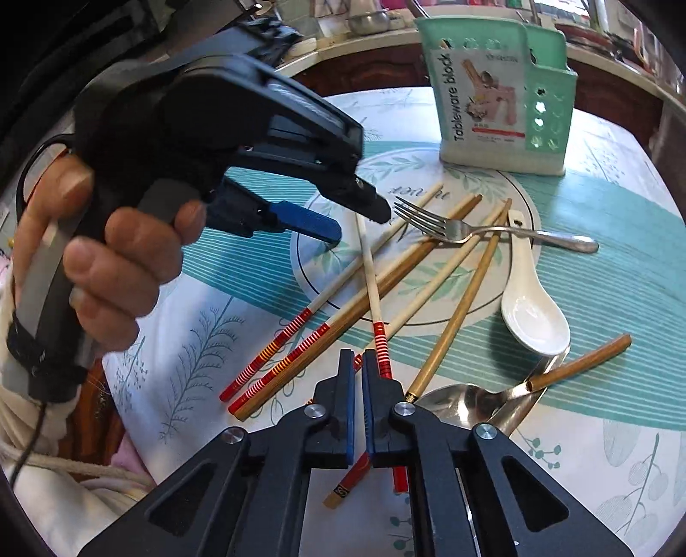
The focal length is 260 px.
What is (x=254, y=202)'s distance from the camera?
0.517 ft

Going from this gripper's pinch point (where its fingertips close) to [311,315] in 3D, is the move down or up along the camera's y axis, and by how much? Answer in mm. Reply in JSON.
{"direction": "up", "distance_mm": 22}

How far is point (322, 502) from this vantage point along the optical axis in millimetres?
111

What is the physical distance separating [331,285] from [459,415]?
0.115 metres

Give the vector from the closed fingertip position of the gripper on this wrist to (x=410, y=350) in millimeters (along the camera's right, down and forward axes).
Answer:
(30, -5, 15)

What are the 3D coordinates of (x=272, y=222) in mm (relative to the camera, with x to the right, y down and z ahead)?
(-55, -48, 168)

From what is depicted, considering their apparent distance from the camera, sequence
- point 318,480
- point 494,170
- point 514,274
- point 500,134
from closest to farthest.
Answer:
point 318,480 < point 514,274 < point 500,134 < point 494,170

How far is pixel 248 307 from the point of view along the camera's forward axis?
19.7 centimetres

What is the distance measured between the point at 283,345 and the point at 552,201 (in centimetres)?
23.9

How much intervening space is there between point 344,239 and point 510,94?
0.183m

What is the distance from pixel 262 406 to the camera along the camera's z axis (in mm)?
151

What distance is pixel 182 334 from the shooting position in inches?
8.17

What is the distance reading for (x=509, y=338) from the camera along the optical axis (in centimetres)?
12.8

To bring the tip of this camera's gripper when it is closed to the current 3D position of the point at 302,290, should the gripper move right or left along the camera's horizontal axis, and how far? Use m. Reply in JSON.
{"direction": "left", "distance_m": 0.039}

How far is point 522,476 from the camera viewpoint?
0.158 feet

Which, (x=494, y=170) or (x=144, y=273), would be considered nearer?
(x=144, y=273)

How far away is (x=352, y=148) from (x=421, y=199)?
0.108 meters

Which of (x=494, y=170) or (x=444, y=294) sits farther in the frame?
(x=494, y=170)

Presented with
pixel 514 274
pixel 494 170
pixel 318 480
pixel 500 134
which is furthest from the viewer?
pixel 494 170

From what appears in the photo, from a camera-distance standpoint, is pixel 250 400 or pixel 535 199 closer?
pixel 250 400

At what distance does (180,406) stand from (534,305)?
0.263 m

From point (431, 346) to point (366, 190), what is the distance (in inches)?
3.77

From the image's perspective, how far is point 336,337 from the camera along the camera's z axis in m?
0.160

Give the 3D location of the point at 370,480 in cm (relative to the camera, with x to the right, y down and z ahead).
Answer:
(0.9, 9.7, 11.2)

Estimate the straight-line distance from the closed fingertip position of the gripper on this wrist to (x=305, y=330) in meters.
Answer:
0.055

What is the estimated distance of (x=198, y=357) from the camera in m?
0.187

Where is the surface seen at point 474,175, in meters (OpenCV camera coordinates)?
(0.107, -0.107, 0.202)
